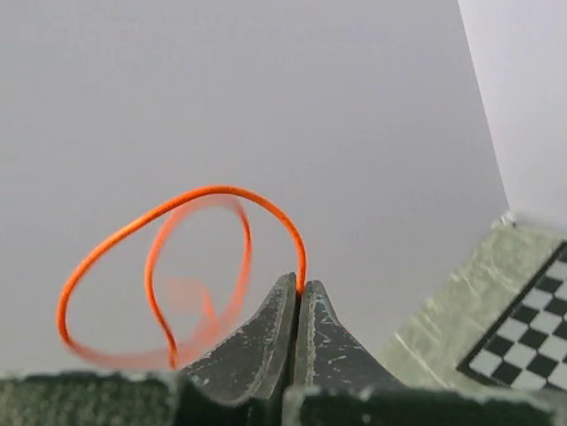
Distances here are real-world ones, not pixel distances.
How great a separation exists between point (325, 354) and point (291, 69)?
2.062 feet

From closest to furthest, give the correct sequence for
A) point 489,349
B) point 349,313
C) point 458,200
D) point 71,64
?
point 71,64 < point 489,349 < point 349,313 < point 458,200

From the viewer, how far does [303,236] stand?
74.1 cm

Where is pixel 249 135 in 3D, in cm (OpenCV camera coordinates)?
(-4.3, -10.1, 66.3)

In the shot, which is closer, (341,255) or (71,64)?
(71,64)

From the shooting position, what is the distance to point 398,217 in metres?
0.835

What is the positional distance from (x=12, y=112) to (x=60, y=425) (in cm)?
56.0

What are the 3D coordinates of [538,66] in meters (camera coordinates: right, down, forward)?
(0.398, -0.231, 0.760)

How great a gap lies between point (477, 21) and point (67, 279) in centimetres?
71.4

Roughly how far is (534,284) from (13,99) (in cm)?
77.2

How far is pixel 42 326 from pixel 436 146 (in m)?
0.646

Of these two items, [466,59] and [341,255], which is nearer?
[341,255]

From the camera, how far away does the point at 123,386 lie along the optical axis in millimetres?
35

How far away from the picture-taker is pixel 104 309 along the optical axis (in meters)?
0.608

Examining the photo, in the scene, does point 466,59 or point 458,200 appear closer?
point 466,59

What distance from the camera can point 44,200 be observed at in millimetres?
550

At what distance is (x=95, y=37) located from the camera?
0.546 m

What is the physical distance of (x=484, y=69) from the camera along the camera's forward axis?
0.844m

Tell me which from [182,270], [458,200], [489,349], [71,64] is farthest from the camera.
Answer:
[458,200]

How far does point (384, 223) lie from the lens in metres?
0.821

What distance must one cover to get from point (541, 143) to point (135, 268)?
0.689 meters

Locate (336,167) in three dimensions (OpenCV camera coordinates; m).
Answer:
(0.080, -0.068, 0.749)

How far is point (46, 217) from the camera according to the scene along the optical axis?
0.556 meters
